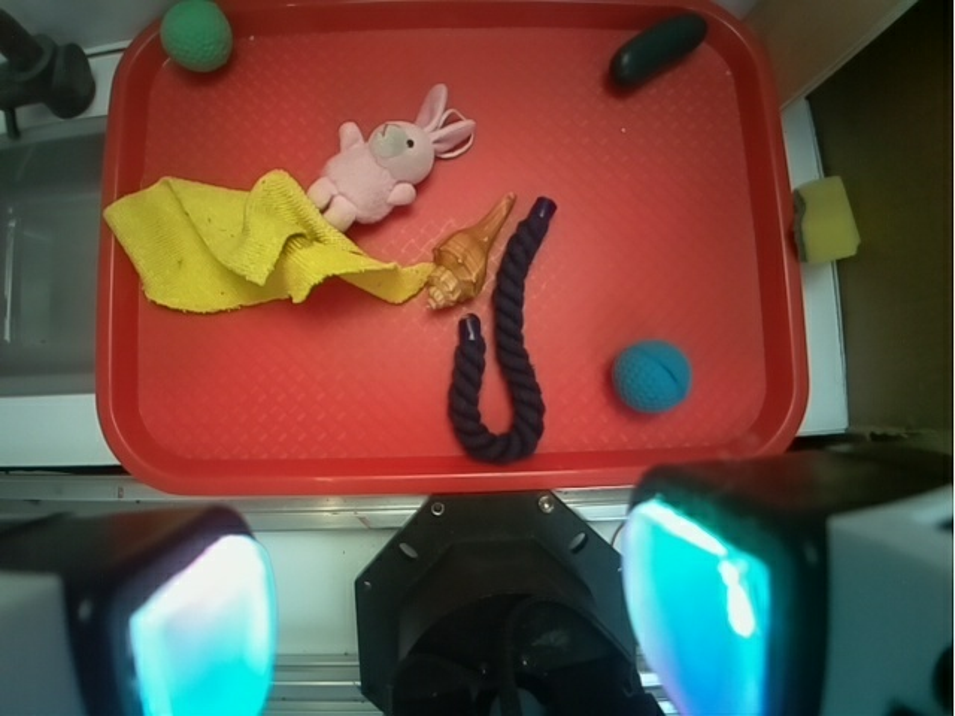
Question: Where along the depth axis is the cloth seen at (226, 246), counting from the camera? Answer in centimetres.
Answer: 28.0 centimetres

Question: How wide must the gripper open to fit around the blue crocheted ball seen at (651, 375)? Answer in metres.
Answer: 0.042 metres

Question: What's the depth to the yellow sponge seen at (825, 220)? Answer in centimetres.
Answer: 27.4 centimetres

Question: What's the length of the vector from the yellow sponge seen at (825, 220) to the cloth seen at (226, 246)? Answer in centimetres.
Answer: 35.2 centimetres

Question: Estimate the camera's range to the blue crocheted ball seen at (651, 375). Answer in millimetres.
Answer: 268 millimetres

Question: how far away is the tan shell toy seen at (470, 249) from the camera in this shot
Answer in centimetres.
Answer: 28.1 centimetres

